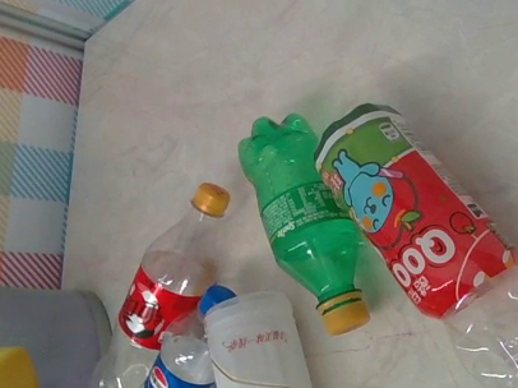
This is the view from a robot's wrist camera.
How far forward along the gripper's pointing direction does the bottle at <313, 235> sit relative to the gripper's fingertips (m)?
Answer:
0.209
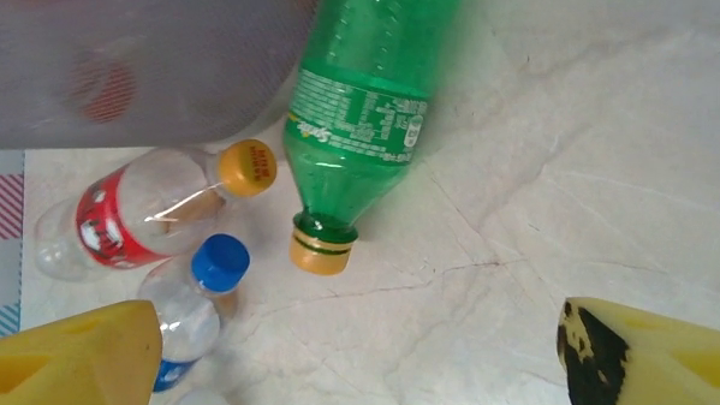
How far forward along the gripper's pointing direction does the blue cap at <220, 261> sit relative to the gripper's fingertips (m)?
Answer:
0.141
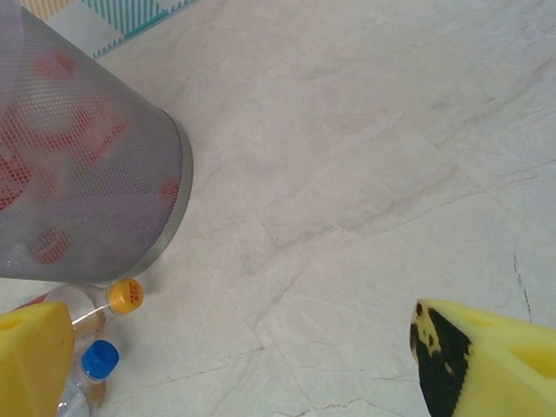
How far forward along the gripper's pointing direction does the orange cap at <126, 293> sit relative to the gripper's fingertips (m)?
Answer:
0.214
